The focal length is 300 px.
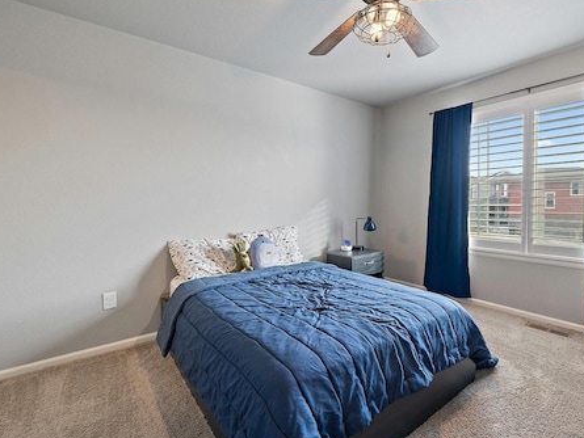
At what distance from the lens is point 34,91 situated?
241 cm

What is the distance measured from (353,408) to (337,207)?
287 centimetres

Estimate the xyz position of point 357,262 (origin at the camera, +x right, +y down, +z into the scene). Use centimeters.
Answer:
(79, 50, 340)

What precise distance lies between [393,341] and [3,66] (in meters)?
2.99

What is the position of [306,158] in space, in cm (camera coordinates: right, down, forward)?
(22, -73, 360)

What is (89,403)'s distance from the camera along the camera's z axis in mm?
2010

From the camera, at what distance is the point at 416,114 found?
12.0 feet

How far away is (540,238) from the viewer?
2580 mm

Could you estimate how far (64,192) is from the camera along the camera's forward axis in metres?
2.51

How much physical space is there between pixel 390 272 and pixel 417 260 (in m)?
0.51

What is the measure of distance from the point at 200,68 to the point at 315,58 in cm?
106

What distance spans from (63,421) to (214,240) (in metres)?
1.50

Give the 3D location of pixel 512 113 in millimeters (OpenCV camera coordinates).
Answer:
(2274, -1084, 2754)

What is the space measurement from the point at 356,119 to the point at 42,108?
3096mm

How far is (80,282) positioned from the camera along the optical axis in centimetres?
258

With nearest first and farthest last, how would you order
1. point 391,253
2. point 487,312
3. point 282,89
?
point 487,312, point 282,89, point 391,253

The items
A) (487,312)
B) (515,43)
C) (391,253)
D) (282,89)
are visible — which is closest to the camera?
(515,43)

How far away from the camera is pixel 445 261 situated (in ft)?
10.8

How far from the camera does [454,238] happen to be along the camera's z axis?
10.4ft

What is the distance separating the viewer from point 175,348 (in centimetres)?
205

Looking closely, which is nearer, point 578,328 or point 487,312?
point 578,328

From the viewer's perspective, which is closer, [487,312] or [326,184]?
[487,312]
